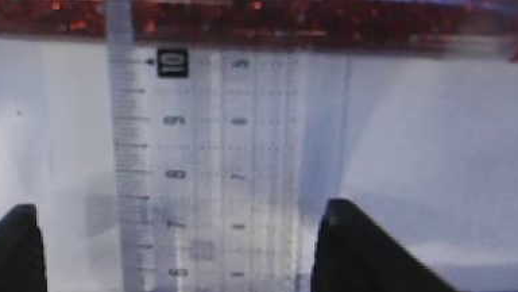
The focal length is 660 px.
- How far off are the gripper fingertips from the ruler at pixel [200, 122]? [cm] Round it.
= 2
